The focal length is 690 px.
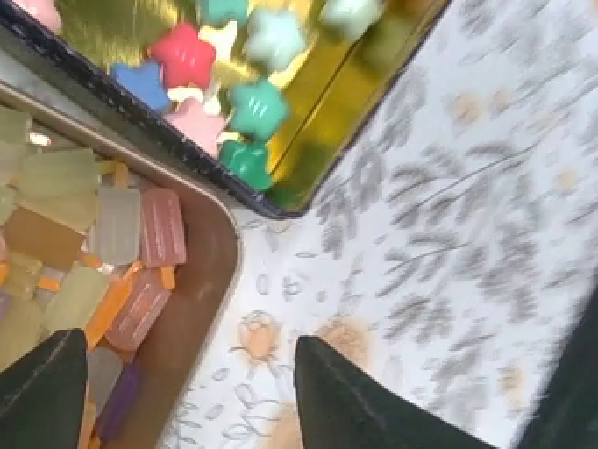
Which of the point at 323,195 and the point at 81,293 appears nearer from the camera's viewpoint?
the point at 81,293

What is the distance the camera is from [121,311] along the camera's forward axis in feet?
0.772

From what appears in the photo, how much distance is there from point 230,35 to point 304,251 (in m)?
0.089

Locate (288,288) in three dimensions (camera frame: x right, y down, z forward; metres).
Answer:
(-0.005, 0.026, 0.278)

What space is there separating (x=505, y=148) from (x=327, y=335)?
118mm

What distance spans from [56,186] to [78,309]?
0.043 m

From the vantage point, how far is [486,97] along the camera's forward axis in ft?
1.037

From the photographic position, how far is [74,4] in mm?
224

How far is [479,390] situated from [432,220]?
8.6 cm

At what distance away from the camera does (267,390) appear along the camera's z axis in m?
0.278

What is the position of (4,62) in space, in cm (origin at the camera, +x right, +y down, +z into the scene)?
(-9.7, -5.4, 21.9)

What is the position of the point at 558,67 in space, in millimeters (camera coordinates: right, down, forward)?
(115, -70, 334)

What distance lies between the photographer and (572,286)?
35.2cm

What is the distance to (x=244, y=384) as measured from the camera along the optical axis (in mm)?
273

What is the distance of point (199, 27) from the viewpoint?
0.241 meters

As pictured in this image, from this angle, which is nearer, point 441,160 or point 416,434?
point 416,434

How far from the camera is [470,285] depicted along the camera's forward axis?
32.2 cm

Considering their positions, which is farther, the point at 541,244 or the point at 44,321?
the point at 541,244

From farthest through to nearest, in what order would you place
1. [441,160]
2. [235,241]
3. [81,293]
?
[441,160], [81,293], [235,241]

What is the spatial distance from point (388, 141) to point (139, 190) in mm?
110

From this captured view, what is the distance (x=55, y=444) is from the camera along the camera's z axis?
0.376 ft

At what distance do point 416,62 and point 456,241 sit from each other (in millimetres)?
79

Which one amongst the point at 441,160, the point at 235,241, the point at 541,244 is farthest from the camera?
the point at 541,244
